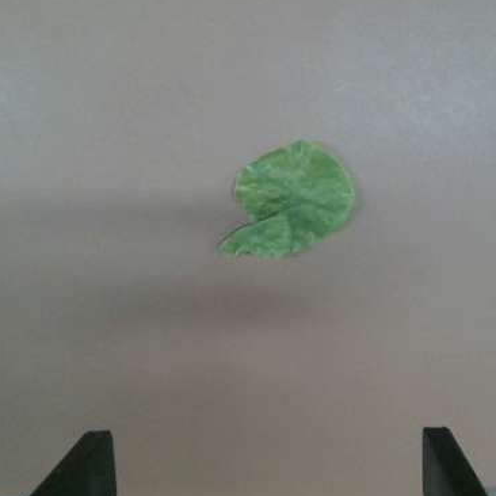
The crinkled green leaf @ (296, 194) is located 38 centimeters from the end effector's fingertips.
